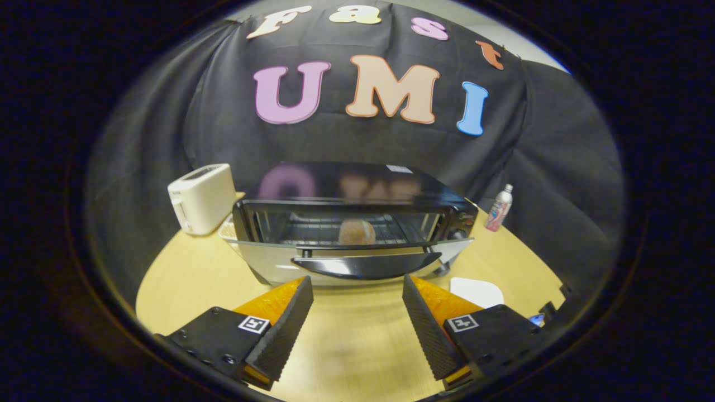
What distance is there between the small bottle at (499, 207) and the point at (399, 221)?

43.9 cm

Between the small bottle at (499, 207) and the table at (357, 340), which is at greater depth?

the small bottle

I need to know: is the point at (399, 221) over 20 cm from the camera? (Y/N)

Y

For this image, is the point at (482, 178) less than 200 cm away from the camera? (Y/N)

Y

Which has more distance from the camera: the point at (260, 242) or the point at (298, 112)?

the point at (298, 112)

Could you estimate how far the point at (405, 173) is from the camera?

36.7 cm

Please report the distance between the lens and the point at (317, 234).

37.4 cm

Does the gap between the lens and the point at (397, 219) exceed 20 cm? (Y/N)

Y

